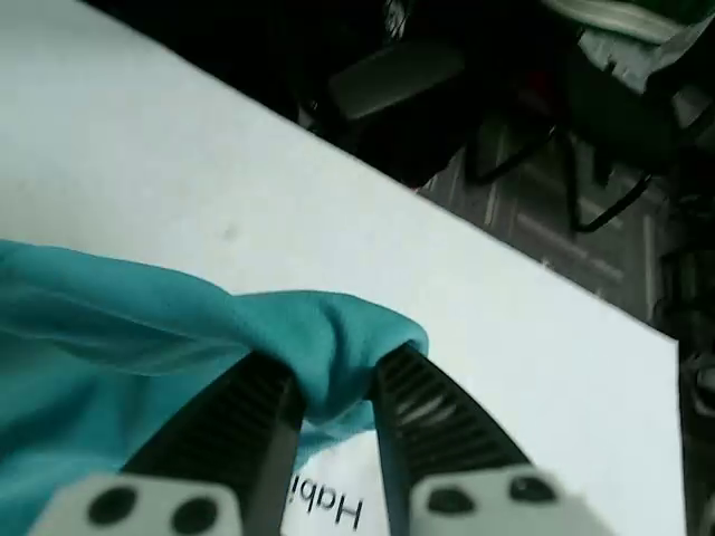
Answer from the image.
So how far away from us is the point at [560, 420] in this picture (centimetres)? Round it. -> approx. 49 centimetres
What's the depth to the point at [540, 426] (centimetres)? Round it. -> approx. 48 centimetres
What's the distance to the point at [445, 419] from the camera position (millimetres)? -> approx. 98 millimetres
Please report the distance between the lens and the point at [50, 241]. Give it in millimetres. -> approx. 363 millimetres
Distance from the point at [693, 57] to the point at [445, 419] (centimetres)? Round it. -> approx. 192 centimetres
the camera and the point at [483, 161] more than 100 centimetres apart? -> yes
